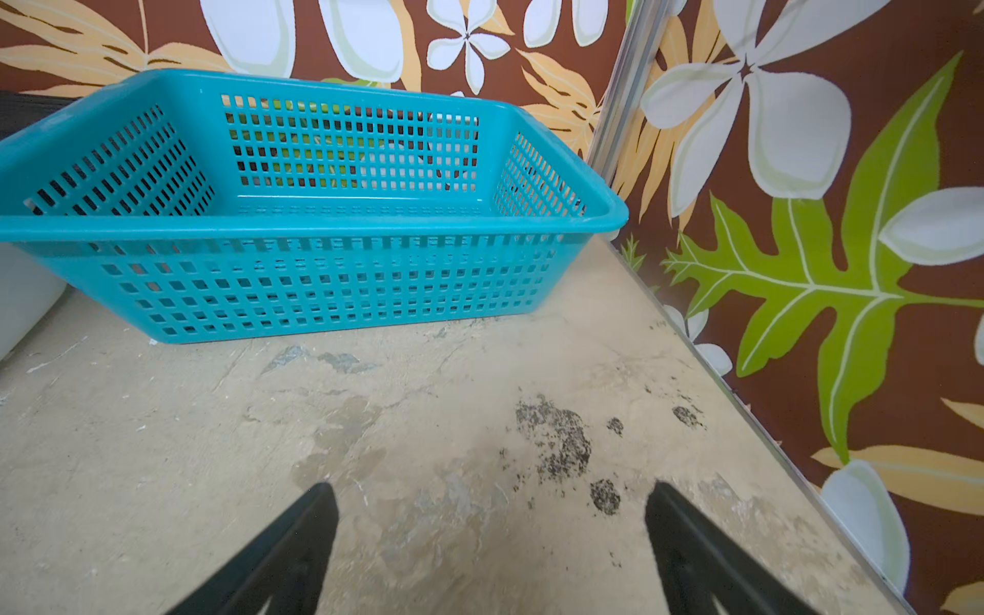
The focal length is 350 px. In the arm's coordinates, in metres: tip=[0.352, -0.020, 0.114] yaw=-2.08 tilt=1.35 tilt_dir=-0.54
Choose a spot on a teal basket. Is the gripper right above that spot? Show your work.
Teal basket: at (237, 206)
Where the gripper would land: (460, 607)
Gap right in the picture ≈ -0.249 m
Gap up in the picture ≈ 0.287 m
Picture right, in the arm's axes = (cos(yaw), sin(yaw)) = (cos(-2.08), sin(-2.08)) = (-0.487, -0.873)
Picture up, in the arm's axes = (-sin(yaw), cos(yaw)) = (0.873, -0.487)
Move = gap right × picture right + gap up × picture up = -0.249 × (-0.487, -0.873) + 0.287 × (0.873, -0.487) = (0.372, 0.078) m
Target = tip + move = (0.352, -0.020) + (0.372, 0.078) = (0.724, 0.058) m
Distance to move = √(0.372² + 0.078²) = 0.380 m
Lined up (within 0.02 m)? 0.380 ≥ 0.02, so no
